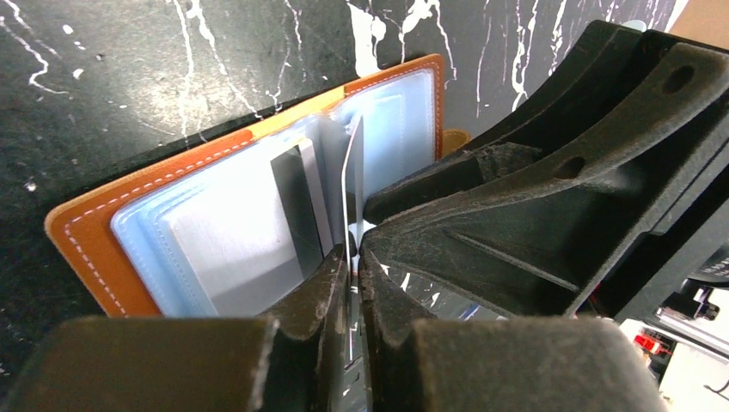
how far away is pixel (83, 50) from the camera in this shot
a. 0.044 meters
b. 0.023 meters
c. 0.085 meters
c.
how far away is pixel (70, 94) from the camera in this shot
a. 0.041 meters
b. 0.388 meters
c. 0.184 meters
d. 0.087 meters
d.
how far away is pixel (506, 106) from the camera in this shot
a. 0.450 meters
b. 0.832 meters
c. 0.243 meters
c.
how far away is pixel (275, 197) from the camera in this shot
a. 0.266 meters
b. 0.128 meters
b.
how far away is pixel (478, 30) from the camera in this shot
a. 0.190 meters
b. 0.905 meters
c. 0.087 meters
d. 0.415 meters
a.
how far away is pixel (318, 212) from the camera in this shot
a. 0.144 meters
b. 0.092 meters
a.
